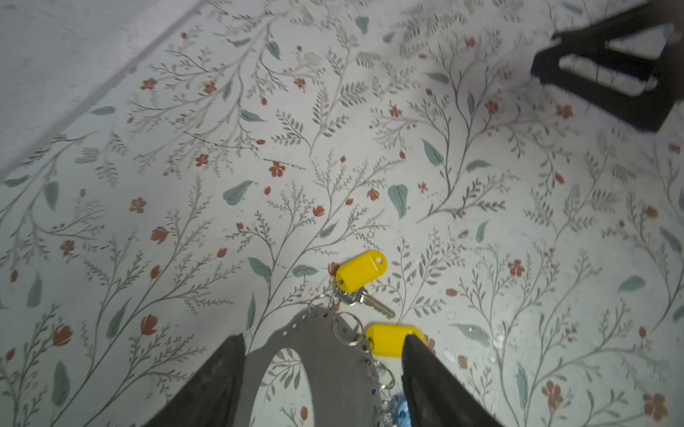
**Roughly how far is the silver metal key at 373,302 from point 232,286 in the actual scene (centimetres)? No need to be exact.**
12 cm or so.

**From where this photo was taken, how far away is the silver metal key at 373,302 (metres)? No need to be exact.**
Roughly 0.20 m from the viewpoint.

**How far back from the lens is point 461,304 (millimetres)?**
203 mm.

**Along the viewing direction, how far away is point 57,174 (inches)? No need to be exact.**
Maybe 10 in.

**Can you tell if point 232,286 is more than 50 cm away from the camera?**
No

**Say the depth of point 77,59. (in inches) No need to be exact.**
11 in.

